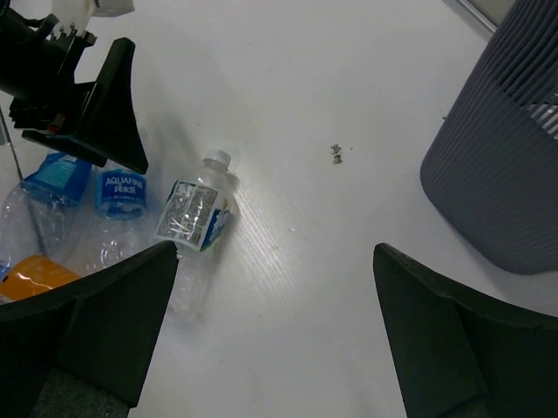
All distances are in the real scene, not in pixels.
Input: Distance, pixel 244,16 to pixel 159,171? No need to be exact. Answer in a sentence.
Output: Taking depth into account, pixel 244,16 and pixel 159,171 are 304 mm apart.
Input: Pixel 89,192 from pixel 343,374, distance? No need to be exact. Tell me briefly.
Output: The straight-line distance between pixel 89,192 and pixel 343,374 is 385 mm.
Input: Looking at this photo, what's the depth of pixel 159,171? No need to be exact. Answer in a sentence.
Output: The estimated depth of pixel 159,171 from the camera is 458 mm.
Input: i need the depth for pixel 90,326
No need to be exact. Tell me briefly.
Output: The distance between the lens and pixel 90,326 is 86 mm.
Input: Tell me if pixel 89,192 is nearer to the camera than 190 mm.
Output: no
